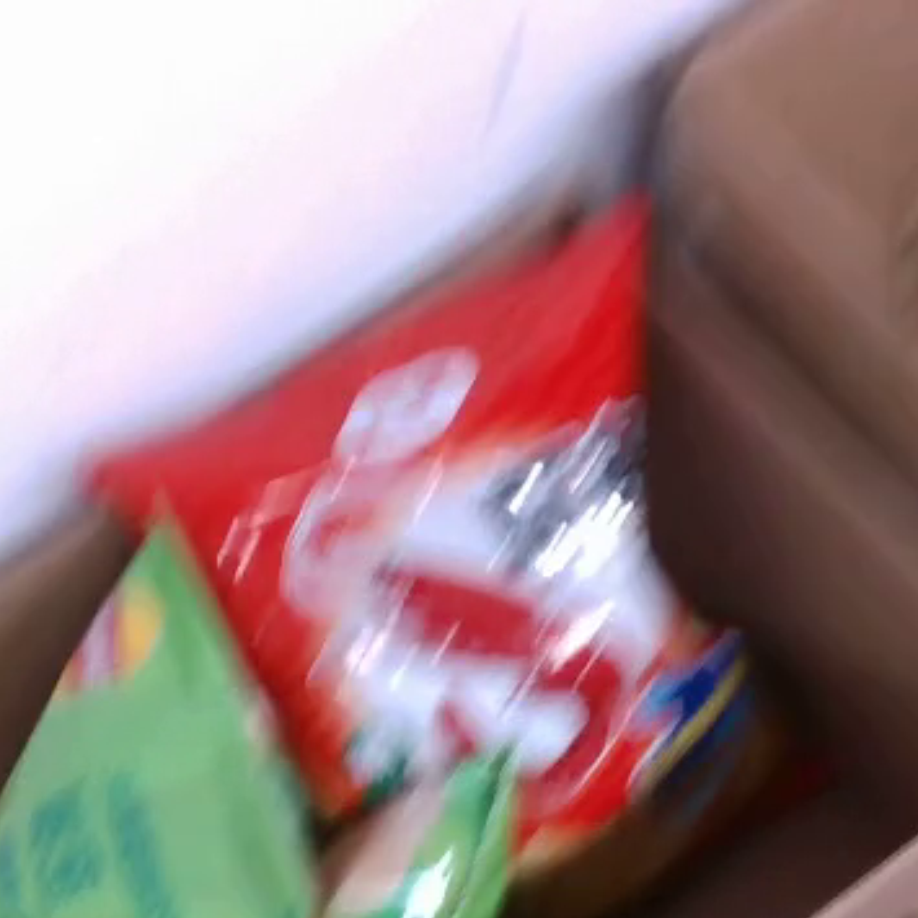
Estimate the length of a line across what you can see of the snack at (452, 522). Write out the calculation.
True size ≈ 15.8 cm
Opposite edges: (363, 333), (598, 831)
Size in pixels = √((598 − 363)² + (831 − 333)²) = 551 px
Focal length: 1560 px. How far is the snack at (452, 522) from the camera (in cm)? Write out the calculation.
Depth = focal length × true size / size in pixels = 1560 × 15.8 / 551 = 44.7 cm
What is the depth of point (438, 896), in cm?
40.2
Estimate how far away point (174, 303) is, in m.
0.409
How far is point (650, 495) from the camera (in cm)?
51.6
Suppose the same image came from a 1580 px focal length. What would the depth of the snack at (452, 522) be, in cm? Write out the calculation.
Depth = focal length × true size / size in pixels = 1580 × 15.8 / 551 = 45.3 cm
